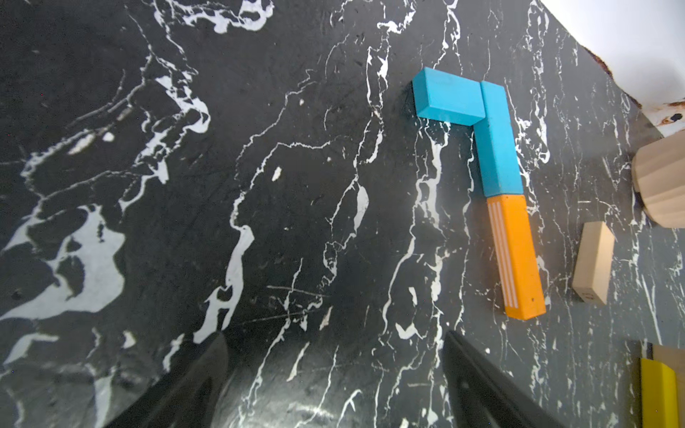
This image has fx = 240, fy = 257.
<question>Which of the orange block seen at (517, 262) and the tan block seen at (595, 251) is the camera farther from?</question>
<answer>the tan block</answer>
<question>need width of the orange block seen at (517, 262)</question>
<answer>~0.030 m</answer>
<question>wondering how long the tan block seen at (595, 251) is</question>
<answer>~0.078 m</answer>
